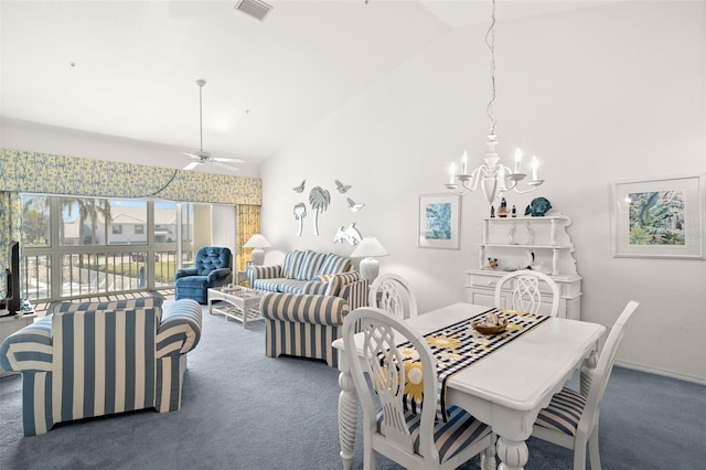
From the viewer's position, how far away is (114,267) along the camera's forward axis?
6797mm

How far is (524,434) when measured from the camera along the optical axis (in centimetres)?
131

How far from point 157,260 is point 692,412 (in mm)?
7753

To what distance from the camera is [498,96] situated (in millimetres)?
4184

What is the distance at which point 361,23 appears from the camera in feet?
13.2

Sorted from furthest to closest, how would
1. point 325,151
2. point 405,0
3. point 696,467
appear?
point 325,151 > point 405,0 > point 696,467

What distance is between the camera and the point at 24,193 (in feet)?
16.3

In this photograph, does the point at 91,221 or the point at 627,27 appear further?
the point at 91,221

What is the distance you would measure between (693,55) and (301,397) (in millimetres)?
4290

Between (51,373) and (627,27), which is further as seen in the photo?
(627,27)

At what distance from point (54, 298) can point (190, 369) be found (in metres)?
4.39

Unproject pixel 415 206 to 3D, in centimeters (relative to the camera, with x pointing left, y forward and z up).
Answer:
(-84, 498, 38)

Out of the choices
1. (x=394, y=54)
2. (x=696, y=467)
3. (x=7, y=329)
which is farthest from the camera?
(x=394, y=54)

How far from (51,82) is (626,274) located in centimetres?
629

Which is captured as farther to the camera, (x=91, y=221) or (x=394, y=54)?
(x=91, y=221)

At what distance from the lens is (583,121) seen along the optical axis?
3637 mm

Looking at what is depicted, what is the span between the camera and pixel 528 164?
154 inches

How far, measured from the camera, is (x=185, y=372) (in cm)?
326

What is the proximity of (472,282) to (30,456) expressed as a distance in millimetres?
3809

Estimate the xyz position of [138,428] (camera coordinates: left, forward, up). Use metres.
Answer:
(1.37, 2.35, -1.24)

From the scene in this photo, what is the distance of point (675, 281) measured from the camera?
127 inches

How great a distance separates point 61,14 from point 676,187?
5565 mm

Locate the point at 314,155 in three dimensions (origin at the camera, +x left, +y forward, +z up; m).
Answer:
(0.66, 6.38, 1.39)
